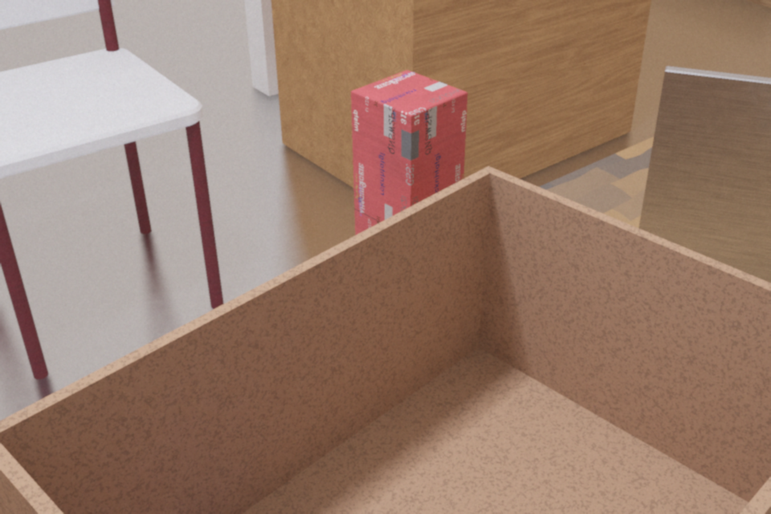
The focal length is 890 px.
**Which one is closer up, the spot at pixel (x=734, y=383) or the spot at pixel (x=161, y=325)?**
spot at pixel (x=734, y=383)

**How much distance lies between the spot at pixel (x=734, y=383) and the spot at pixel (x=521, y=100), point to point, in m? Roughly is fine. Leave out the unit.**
1.7

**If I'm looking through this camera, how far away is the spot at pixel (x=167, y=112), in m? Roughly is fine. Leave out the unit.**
1.6

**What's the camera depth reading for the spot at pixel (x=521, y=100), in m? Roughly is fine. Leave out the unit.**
2.2

